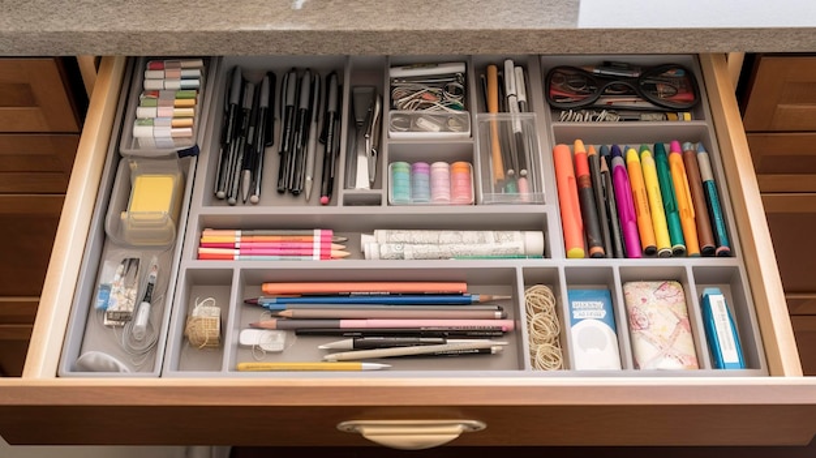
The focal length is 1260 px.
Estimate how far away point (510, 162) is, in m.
0.932
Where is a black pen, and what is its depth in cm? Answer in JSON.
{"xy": [393, 342], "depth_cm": 85.7}
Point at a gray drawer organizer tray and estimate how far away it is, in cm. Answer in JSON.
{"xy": [415, 217], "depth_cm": 89.7}
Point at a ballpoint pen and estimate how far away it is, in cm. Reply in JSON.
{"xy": [419, 351], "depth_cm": 85.2}
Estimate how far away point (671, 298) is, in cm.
87.1
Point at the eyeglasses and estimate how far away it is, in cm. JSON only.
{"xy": [622, 89], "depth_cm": 97.1}
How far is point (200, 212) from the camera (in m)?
0.888
